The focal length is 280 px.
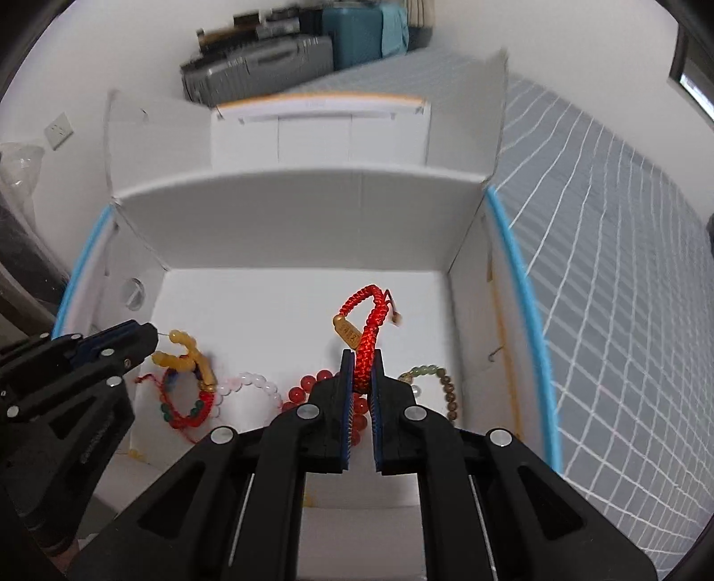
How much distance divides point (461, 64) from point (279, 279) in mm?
1040

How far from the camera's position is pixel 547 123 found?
56.6cm

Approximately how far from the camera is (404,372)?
224 mm

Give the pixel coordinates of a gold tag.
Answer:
(347,332)

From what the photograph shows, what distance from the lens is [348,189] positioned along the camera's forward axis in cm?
19.1

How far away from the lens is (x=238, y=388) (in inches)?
8.24

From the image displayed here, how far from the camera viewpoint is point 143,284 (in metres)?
0.23

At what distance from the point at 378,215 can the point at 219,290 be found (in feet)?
0.59

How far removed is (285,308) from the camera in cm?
25.2

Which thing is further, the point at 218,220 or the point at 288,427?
the point at 218,220

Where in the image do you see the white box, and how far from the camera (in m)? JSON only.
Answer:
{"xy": [295, 215], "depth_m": 0.211}

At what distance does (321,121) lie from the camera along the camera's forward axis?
1.139 feet

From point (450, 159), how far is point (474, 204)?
0.351 ft

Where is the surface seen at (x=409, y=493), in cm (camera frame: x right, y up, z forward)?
(3.6, -16.1, 17.5)

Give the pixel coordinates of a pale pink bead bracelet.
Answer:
(256, 382)

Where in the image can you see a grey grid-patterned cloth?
[625, 268]

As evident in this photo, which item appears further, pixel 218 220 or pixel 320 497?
pixel 218 220

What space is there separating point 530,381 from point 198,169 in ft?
1.49

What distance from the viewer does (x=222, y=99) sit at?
513mm

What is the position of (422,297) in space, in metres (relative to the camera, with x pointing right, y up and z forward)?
(0.056, -0.006, 0.263)
